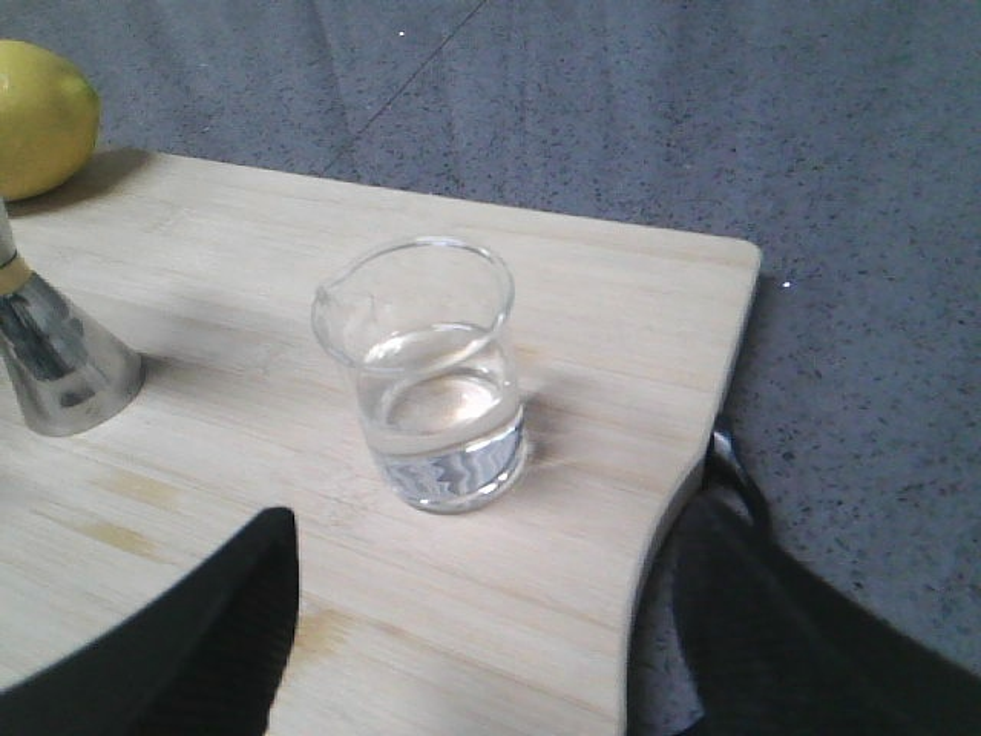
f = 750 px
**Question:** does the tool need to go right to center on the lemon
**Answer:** no

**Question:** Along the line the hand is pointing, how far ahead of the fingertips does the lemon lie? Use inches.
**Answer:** 9.7

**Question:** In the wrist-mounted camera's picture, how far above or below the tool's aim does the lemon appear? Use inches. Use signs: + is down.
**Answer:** -2.2

